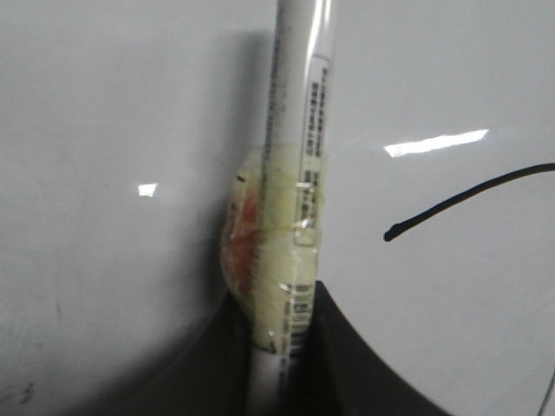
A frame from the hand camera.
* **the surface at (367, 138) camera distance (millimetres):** 133
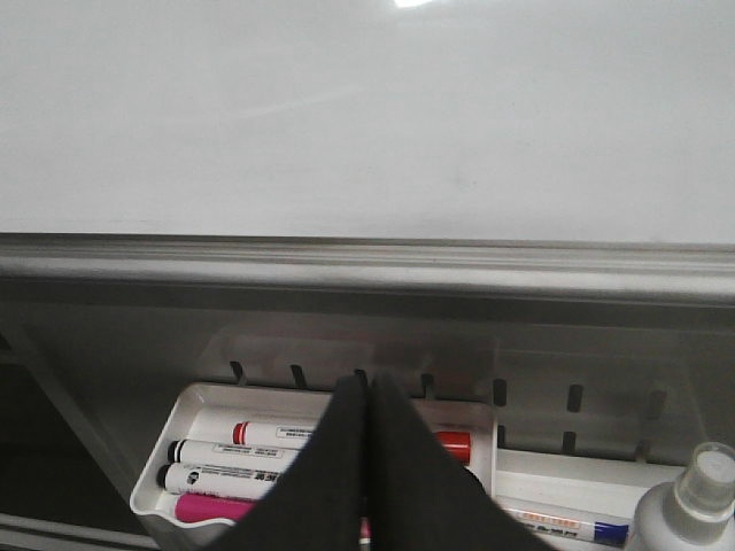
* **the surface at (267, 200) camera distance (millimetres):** 236
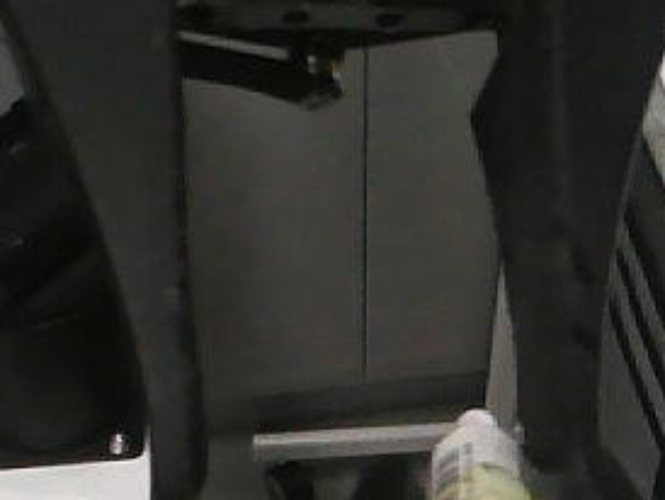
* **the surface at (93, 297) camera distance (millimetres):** 494
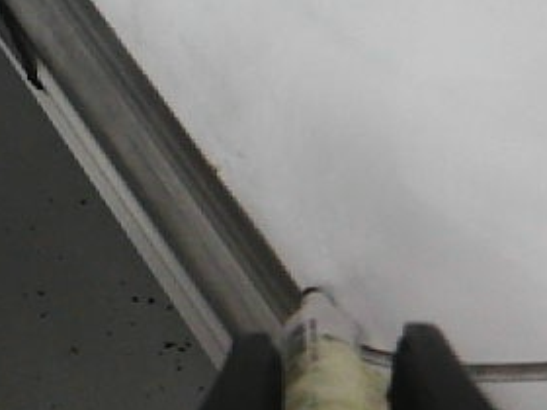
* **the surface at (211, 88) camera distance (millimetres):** 198
